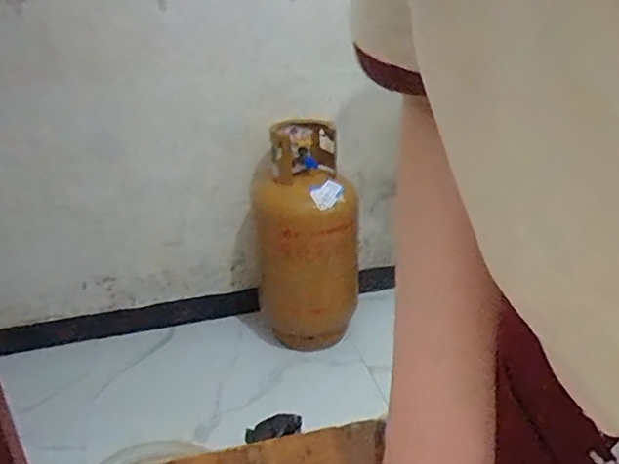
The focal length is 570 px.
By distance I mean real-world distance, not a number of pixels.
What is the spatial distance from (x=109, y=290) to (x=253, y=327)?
19.57 inches

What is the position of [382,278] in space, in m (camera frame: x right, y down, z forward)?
(0.259, 0.165, 2.026)

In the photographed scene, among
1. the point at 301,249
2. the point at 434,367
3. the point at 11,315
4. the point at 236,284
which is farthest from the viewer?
the point at 236,284

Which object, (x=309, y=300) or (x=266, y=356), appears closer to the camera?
(x=309, y=300)

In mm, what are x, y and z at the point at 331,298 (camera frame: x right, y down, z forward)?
(68, 206, 1756)

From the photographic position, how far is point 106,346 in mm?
1844

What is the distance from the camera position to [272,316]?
1624 mm

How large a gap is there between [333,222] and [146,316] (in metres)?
0.744

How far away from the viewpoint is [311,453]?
0.502 meters

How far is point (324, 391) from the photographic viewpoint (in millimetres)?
1701

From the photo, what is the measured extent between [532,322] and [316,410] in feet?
4.987

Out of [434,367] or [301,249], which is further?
[301,249]

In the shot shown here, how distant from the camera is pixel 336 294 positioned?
176.5 cm

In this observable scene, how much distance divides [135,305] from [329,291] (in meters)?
0.673

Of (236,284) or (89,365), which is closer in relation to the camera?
(89,365)

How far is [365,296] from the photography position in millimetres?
1926

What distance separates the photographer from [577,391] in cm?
24.2

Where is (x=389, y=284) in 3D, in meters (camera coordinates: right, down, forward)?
(0.283, 0.186, 2.025)

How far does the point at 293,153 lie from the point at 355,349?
64.0 centimetres

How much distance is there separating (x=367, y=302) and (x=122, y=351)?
32.56 inches

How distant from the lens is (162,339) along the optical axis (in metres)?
1.896

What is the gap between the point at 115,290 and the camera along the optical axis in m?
1.894

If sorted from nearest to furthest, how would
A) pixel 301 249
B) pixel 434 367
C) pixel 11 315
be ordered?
pixel 434 367 → pixel 301 249 → pixel 11 315
